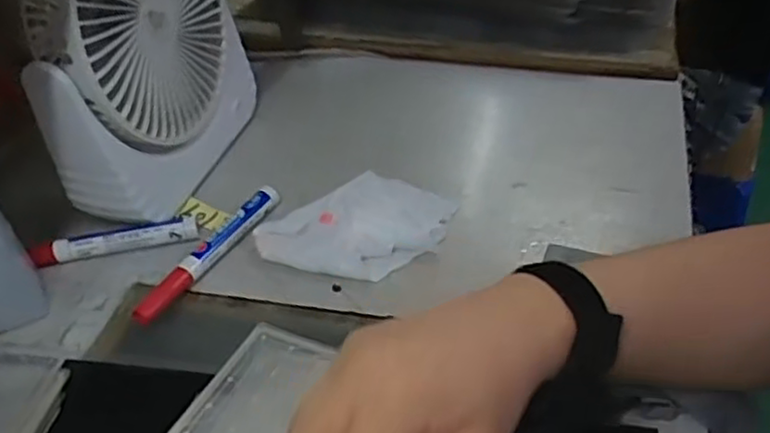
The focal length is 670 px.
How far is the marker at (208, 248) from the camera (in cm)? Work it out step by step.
Edge pixels: (136, 320), (276, 191)
Actual size across the line of sight ≈ 13.5 cm
Apparent size = √((276 − 136)² + (320 − 191)²) = 190 px
Distance = focal length × actual size / apparent size = 670 × 13.5 / 190 = 47.6 cm
